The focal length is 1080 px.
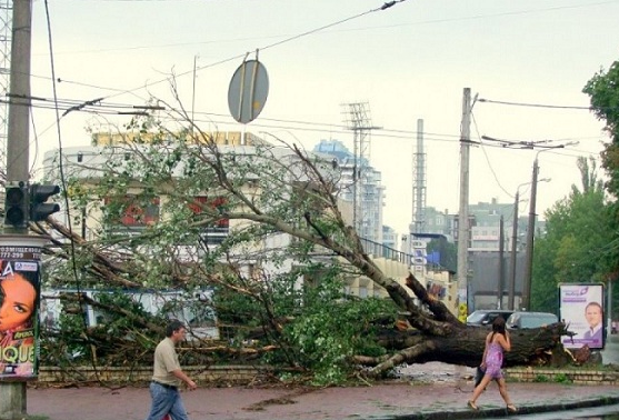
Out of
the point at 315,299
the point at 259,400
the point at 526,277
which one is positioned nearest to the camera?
the point at 259,400

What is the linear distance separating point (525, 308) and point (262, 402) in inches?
1419

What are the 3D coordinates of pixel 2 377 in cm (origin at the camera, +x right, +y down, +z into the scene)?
(-417, 227, 1470)

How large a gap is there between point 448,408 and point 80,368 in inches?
290

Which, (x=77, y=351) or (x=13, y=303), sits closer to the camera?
(x=13, y=303)

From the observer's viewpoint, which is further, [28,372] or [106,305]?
[106,305]

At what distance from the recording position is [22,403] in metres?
15.0

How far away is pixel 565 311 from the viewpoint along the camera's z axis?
1115 inches

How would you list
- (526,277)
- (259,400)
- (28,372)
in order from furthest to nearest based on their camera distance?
(526,277) → (259,400) → (28,372)

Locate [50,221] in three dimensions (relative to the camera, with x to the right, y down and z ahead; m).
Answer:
(-4.99, 0.22, 20.85)

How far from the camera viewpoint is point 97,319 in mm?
21407

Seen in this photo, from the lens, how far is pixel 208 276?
21.0m

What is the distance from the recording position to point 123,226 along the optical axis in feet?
70.2

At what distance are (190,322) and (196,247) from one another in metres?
1.50

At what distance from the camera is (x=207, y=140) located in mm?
20278

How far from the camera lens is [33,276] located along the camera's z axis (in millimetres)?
15141

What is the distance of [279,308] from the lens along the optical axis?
21.5 metres

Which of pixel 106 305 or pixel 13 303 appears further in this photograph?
pixel 106 305

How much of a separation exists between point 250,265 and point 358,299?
233 centimetres

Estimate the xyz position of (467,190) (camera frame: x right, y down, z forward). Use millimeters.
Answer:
(4627, -570, 31853)

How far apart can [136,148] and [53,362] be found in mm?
4400

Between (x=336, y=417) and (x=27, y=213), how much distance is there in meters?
5.30

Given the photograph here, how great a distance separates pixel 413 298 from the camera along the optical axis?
24.1 meters
